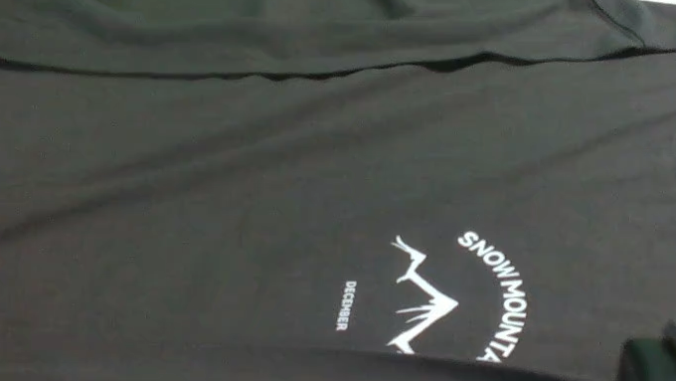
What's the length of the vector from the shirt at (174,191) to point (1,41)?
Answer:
That's roughly 9.4in.
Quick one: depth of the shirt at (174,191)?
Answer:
Its depth is about 17.8in.
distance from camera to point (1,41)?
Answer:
24.4in or so.
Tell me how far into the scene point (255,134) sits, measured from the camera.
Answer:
Around 19.1in.
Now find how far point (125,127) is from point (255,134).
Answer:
3.0in or so.
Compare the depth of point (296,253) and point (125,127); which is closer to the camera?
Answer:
Point (296,253) is nearer the lens.
